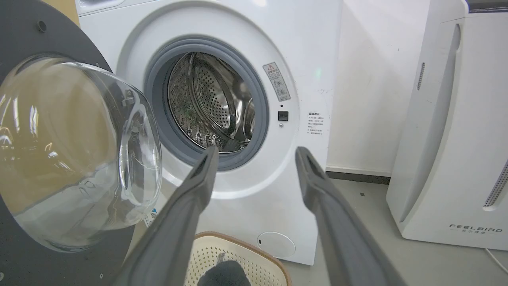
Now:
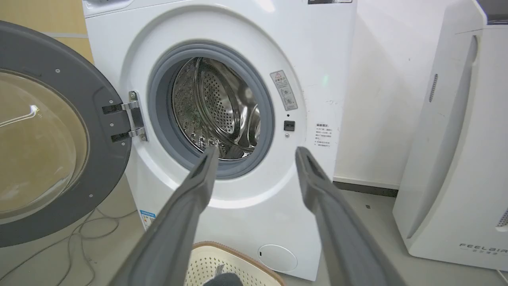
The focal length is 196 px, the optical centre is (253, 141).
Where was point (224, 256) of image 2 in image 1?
[225, 245]
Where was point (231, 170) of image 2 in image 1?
[228, 162]
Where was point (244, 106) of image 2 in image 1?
[239, 101]
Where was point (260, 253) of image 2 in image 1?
[259, 241]
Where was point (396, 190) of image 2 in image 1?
[388, 178]
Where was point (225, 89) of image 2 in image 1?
[220, 85]
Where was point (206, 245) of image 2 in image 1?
[207, 235]
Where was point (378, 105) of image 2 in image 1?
[369, 95]
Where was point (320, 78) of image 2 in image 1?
[311, 68]
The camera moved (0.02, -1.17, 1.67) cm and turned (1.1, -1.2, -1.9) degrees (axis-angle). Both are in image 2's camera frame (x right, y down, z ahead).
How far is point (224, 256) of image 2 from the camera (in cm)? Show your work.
In image 1: (225, 245)
Lens distortion: small
Corrected for the turn = (225, 245) rotated by (-1.1, 1.2, 1.9) degrees = (225, 249)
Shift in y = 249 − 256 = -7 px, too small to triangulate
Depth ≈ 52.0 cm
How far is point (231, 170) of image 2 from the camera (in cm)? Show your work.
In image 1: (228, 162)
Lens distortion: small
Corrected for the turn = (228, 162) rotated by (-1.1, 1.2, 1.9) degrees = (231, 165)
Shift in y = 165 − 170 = -5 px, too small to triangulate
Depth ≈ 49.5 cm
